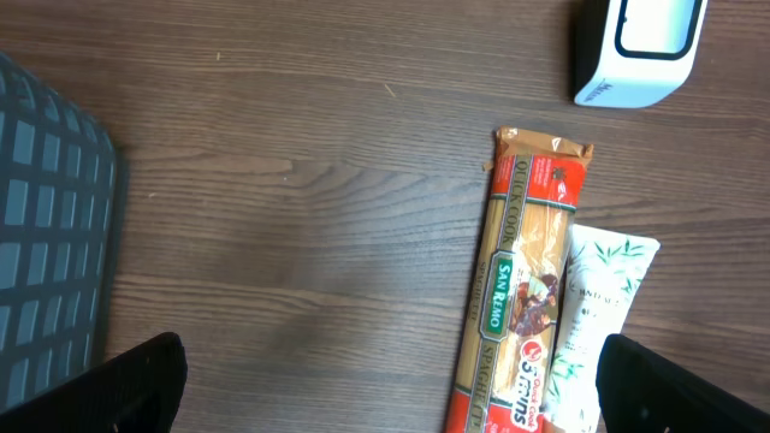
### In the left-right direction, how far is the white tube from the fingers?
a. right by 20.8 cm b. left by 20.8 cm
a

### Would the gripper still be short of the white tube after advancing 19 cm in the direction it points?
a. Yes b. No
a

